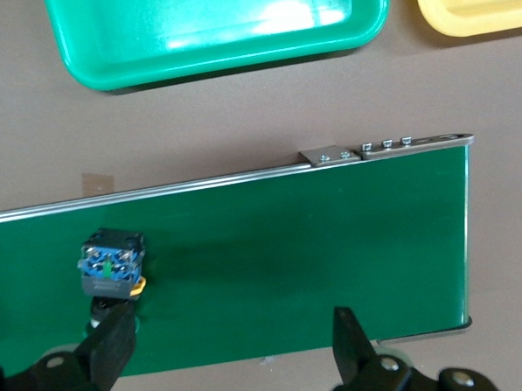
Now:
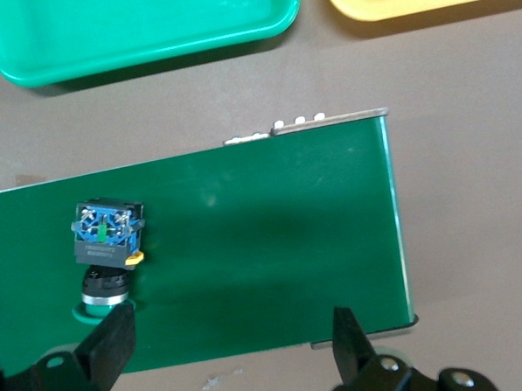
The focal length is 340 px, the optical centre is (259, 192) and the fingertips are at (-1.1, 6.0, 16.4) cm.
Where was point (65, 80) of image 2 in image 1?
[135, 84]
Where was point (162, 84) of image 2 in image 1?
[233, 86]
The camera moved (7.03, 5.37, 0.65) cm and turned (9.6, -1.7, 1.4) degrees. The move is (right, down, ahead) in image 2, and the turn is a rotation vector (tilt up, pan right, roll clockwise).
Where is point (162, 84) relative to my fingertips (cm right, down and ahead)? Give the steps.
In image 1: (233, 86)
Lens distortion: small
With the camera's turn undone = (233, 86) rotated by (-9.6, 1.7, -1.4) degrees = (242, 147)
Shift in x = 242 − 162 = 80 px
Pixels from centre = 242 − 259 = -17 px
Depth = (focal length × move right − pixels from centre × move ahead) ÷ shift = (340 × 7.03 − (-17) × 0.65) ÷ 80 = (2390.2 − (-11.05)) ÷ 80 = 2401.25 ÷ 80 = 30.0 cm
Right of the camera = (x − centre x) × depth ÷ focal length = (162 − 259) × 30.0 ÷ 340 = -8.6 cm
Down from the camera = (y − centre y) × depth ÷ focal length = (84 − 192) × 30.0 ÷ 340 = -9.5 cm
From the fingertips = (right, down, depth) − fingertips = (-8.6, -9.5, 30.0) − (-1.1, 6.0, 16.4) = (-7.5, -15.5, 13.6) cm
Would closing now pinch that exact spot? no
